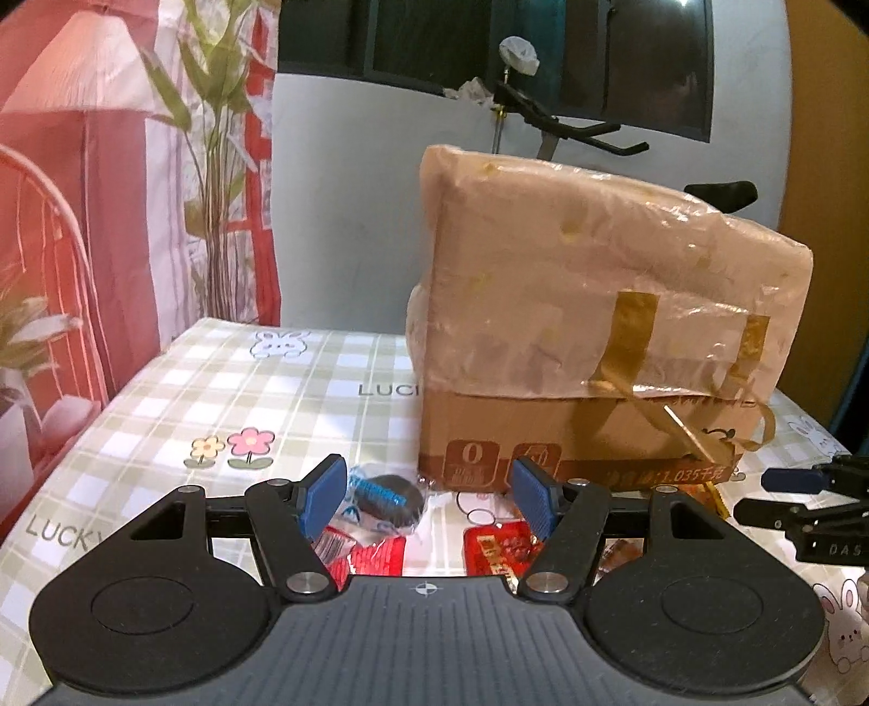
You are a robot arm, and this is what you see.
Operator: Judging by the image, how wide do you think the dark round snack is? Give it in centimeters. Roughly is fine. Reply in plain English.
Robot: To grasp the dark round snack, the gripper must open about 4cm.
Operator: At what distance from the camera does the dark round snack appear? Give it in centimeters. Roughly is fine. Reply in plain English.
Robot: The distance between the lens and the dark round snack is 23cm.
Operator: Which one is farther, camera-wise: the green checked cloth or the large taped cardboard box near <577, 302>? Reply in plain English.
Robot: Looking at the green checked cloth and the large taped cardboard box near <577, 302>, the one further back is the green checked cloth.
